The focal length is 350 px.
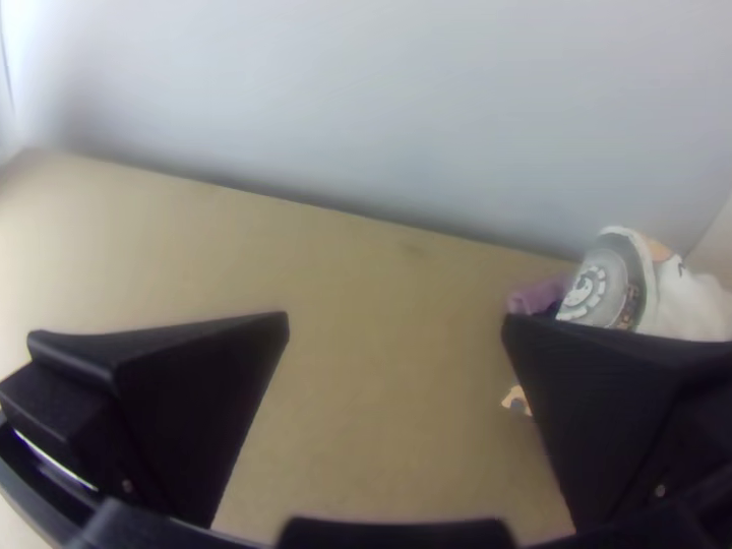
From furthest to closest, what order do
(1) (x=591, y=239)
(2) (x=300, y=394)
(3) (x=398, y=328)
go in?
(1) (x=591, y=239) → (3) (x=398, y=328) → (2) (x=300, y=394)

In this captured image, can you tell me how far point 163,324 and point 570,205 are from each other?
23.58 inches

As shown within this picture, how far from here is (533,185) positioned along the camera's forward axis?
486 millimetres

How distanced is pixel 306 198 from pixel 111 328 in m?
0.384

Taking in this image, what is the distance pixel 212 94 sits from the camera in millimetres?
455

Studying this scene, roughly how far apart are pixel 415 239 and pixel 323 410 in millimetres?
242

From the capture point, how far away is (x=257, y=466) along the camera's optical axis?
247mm

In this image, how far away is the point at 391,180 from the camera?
52.7 cm

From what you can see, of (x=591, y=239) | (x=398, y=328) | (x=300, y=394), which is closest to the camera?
(x=300, y=394)

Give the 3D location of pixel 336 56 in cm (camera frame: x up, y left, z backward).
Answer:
(28.2, 4.5, -39.2)

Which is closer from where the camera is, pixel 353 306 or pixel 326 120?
pixel 353 306

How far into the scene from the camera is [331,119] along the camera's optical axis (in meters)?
0.464

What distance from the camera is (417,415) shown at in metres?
0.293

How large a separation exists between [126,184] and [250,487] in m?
0.453

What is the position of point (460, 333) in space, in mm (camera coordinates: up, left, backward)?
(-64, -97, -353)

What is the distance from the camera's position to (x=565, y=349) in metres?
0.072

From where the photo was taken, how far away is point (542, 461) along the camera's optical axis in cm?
26.6

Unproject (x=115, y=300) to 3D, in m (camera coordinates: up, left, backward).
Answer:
(-0.038, 0.280, -0.316)

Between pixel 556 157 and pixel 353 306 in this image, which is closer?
pixel 353 306

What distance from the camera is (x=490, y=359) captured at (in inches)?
13.27

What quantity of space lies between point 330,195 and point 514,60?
35.5 cm

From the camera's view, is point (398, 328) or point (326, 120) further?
point (326, 120)

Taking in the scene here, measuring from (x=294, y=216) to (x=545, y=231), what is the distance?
42.0cm
